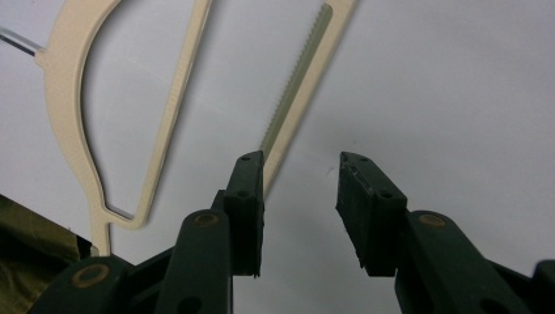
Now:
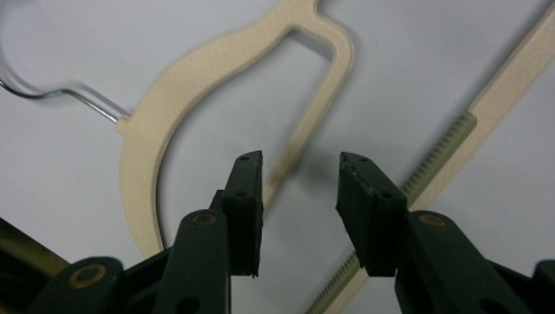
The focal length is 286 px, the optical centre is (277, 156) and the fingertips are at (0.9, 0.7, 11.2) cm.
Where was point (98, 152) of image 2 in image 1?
[24, 86]
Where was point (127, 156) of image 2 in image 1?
[50, 86]
